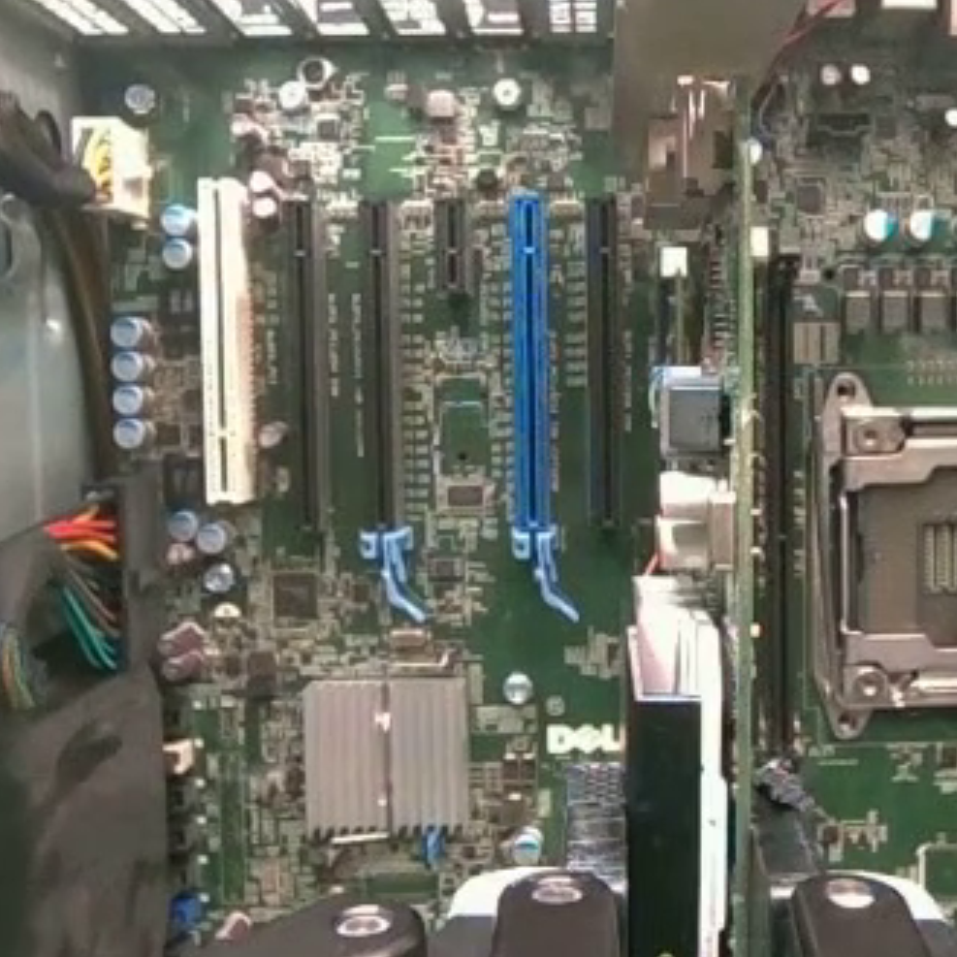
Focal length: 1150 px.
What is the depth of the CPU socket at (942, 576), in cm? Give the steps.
Real size ≈ 8.4 cm
Opposite edges: (940, 410), (945, 709)
Apparent size = √((945 - 940)² + (709 - 410)²) = 299 px
Depth = focal length × real size / apparent size = 1150 × 8.4 / 299 = 32.3 cm
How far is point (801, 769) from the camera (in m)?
0.326
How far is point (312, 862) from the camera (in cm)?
32.2
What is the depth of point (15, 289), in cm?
27.8
